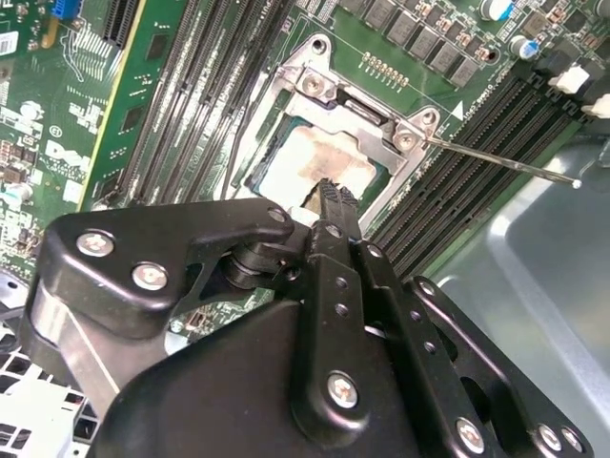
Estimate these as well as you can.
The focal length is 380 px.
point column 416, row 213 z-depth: 0.189 metres.
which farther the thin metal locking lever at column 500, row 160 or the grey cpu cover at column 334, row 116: The grey cpu cover.
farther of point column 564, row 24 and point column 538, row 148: Point column 538, row 148.
